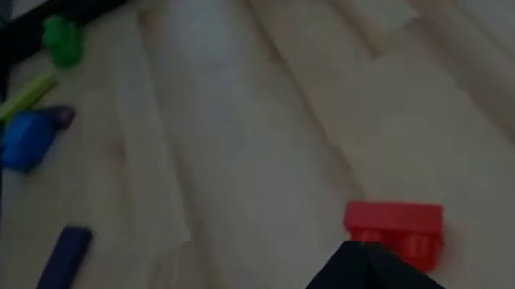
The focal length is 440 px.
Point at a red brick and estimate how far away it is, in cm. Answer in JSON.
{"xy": [395, 231], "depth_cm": 27.6}
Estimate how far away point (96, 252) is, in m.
0.38
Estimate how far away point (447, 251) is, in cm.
29.1
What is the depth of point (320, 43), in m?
0.43
